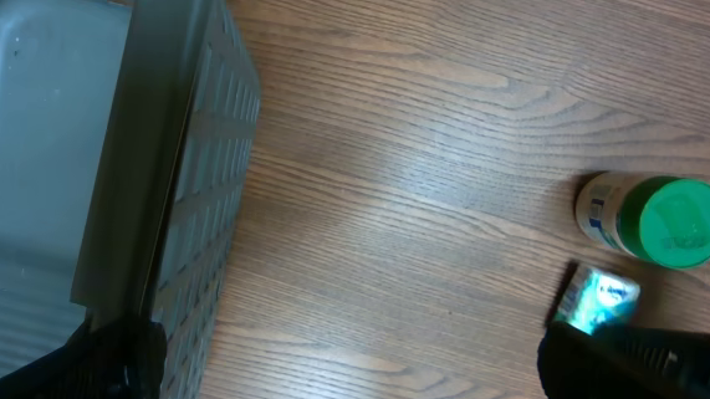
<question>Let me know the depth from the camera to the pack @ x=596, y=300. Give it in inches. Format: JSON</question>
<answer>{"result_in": 14.6}</answer>
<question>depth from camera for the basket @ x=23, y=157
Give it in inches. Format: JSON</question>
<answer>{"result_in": 13.8}</answer>
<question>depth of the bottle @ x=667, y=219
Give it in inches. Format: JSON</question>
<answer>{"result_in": 11.4}</answer>
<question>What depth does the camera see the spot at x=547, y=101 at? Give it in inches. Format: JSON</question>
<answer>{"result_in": 14.4}</answer>
